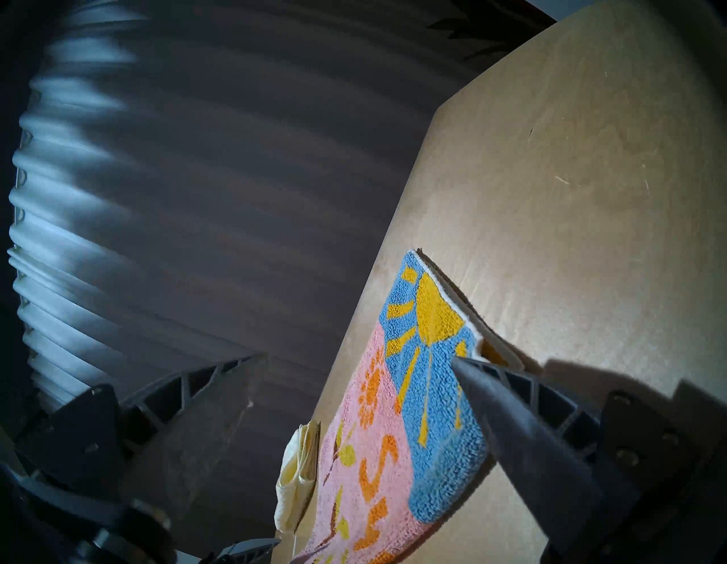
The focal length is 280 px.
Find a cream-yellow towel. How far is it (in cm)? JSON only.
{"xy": [294, 488], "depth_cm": 46.1}
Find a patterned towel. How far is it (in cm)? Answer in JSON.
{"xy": [402, 445], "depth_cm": 20.7}
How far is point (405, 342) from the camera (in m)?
0.275
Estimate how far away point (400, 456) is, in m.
0.204
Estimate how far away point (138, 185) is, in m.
1.046
